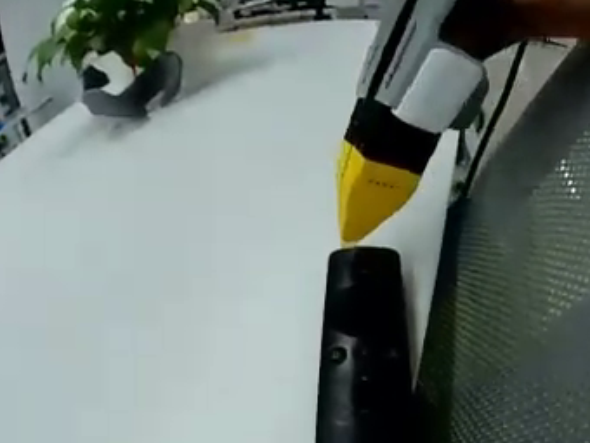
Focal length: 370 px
Prompt: Work out which of the white table at (111, 329) and the black remote control at (361, 402) is closer to the camera.
Response: the black remote control

Prompt: Estimate the distance between the camera and the point at (469, 320). Use m.
Response: 0.144 meters

Prompt: For this image, is the point at (422, 14) less than 0.07 meters away from the camera?
Response: nope

